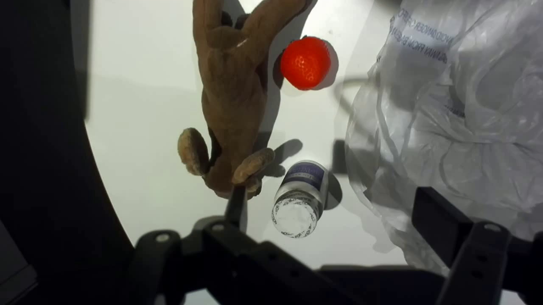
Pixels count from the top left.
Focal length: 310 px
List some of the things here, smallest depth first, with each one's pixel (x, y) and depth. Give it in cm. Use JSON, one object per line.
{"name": "brown animal figurine", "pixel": [232, 62], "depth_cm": 22.9}
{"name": "red fruit", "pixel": [305, 62], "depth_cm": 26.0}
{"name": "white plastic bag", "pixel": [451, 103], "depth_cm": 27.2}

